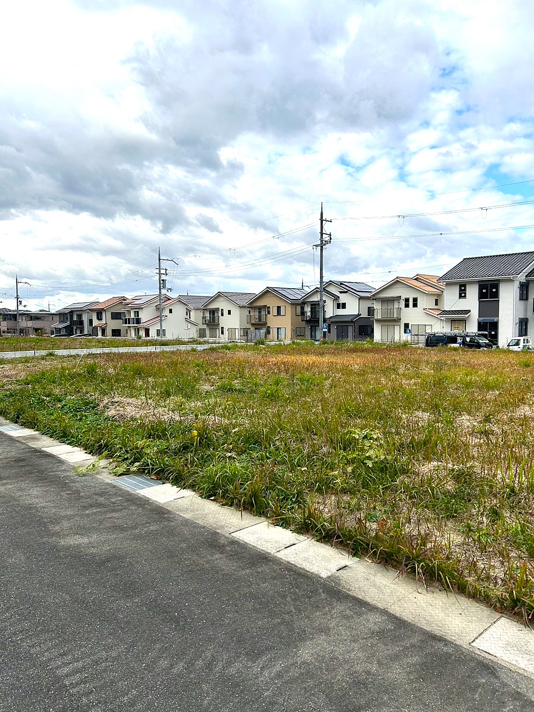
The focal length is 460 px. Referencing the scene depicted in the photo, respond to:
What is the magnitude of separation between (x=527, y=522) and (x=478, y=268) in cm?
4250

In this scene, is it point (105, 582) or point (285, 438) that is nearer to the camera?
point (105, 582)

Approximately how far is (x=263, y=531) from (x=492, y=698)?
1991 millimetres

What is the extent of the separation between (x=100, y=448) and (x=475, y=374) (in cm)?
974

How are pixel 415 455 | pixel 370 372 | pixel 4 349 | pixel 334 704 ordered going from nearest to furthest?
pixel 334 704
pixel 415 455
pixel 370 372
pixel 4 349

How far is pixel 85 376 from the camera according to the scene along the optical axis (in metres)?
11.9

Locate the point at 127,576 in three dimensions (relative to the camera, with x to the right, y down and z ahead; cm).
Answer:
(-91, 145, 305)

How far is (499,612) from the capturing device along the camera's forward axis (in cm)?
266

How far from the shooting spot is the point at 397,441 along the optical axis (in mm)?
5504

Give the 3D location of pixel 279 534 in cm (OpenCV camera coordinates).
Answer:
(10, 142, 369)

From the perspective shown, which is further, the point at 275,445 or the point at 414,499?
the point at 275,445

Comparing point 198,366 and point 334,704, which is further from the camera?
point 198,366

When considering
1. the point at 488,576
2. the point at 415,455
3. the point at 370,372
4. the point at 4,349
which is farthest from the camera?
the point at 4,349

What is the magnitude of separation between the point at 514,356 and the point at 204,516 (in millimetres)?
20069

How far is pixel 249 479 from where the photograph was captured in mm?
4551

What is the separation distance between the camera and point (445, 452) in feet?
16.6

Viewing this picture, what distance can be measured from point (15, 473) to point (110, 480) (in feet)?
3.96

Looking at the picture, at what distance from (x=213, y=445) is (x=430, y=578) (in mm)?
3225

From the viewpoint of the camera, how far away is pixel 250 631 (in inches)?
97.9

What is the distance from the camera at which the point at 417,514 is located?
382 cm

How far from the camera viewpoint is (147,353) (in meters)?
21.9

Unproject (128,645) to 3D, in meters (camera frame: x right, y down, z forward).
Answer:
(-0.71, 1.48, 2.38)

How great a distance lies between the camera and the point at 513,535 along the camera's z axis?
11.0ft
